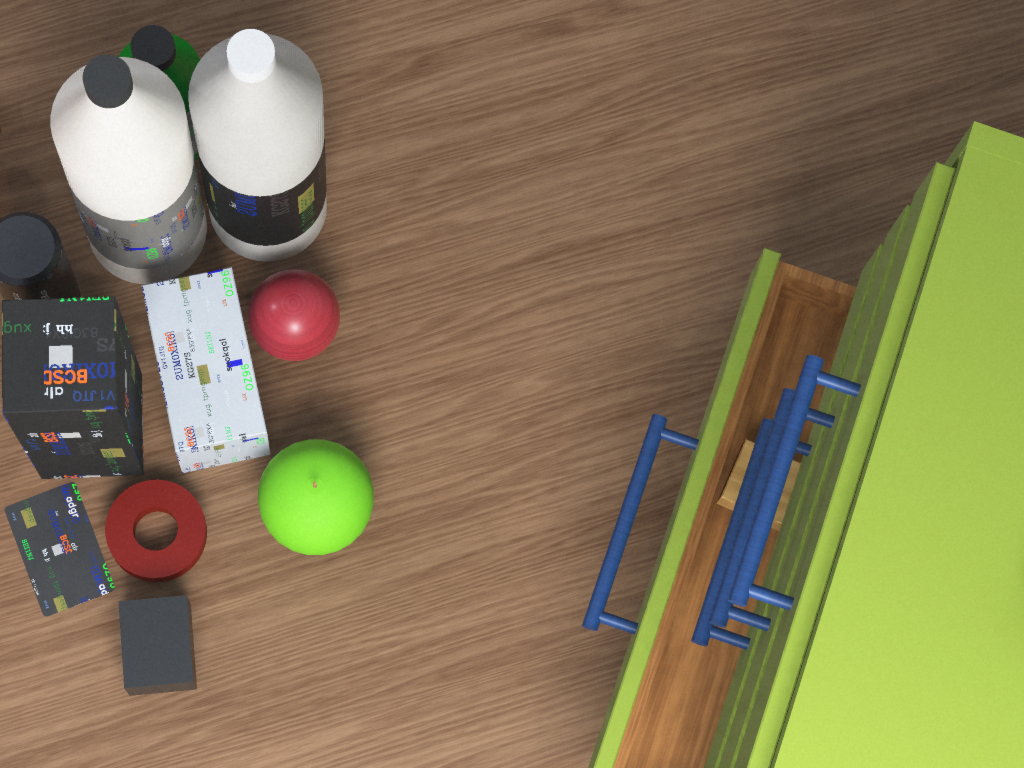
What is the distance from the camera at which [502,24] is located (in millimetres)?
1916

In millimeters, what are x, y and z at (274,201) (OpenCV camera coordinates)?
(-163, -126, 1725)

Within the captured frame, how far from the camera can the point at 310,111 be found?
1635 mm

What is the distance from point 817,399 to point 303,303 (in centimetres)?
37.0

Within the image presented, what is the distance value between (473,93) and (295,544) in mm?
382

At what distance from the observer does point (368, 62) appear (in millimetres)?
1902

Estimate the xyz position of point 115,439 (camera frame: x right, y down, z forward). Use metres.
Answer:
(-0.269, 0.038, 1.698)

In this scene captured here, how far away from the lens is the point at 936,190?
1.471m

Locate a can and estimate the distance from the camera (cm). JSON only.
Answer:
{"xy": [33, 260], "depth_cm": 171.1}

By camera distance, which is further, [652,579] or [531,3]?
[531,3]

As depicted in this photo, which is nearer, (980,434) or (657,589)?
(980,434)

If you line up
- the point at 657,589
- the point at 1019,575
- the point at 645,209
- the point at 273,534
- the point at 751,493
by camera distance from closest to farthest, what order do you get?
the point at 1019,575 → the point at 751,493 → the point at 657,589 → the point at 273,534 → the point at 645,209

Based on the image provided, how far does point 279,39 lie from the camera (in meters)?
1.645

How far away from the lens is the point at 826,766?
53.84 inches

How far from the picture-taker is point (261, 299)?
1.793m

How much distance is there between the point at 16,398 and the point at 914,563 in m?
0.590

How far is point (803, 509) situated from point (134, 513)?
51.1 centimetres

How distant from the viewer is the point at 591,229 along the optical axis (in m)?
1.881
